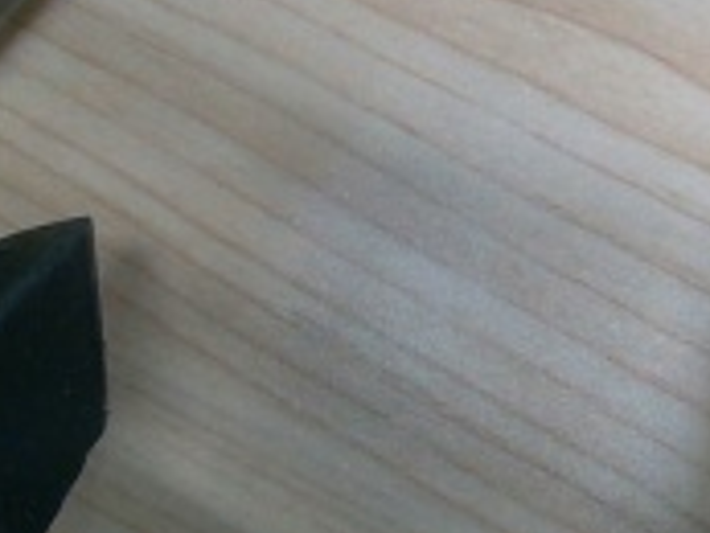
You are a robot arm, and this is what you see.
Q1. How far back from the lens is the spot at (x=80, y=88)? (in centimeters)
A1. 12

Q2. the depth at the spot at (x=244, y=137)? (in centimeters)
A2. 12

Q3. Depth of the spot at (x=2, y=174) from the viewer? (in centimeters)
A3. 12

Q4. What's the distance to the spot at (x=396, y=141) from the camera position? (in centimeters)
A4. 12

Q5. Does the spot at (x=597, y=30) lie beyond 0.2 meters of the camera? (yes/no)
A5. No.

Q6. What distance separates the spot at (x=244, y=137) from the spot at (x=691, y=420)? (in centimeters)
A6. 7

